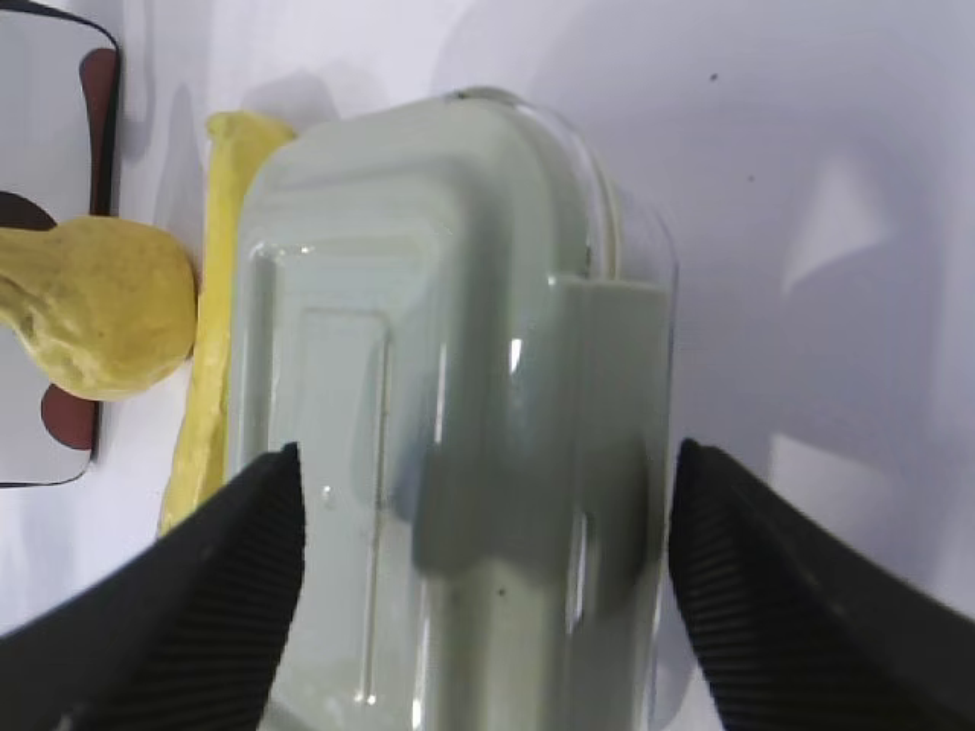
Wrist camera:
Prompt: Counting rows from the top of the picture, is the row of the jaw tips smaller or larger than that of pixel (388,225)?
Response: The row number is larger for the jaw tips.

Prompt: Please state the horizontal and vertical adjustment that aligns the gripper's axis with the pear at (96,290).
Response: Move 142 millimeters left and 28 millimeters down.

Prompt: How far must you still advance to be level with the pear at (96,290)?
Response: That'd be 169 millimeters.

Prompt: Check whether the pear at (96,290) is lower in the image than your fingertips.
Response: No.

